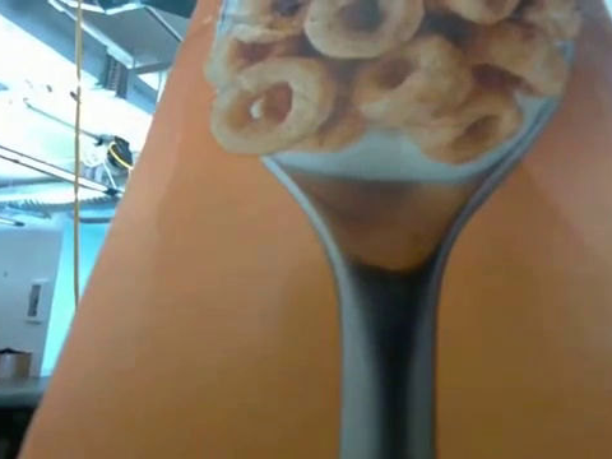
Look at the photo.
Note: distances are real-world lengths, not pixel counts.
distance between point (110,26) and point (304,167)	125.1 inches
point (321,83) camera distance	2.8 inches
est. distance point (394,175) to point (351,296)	0.8 inches
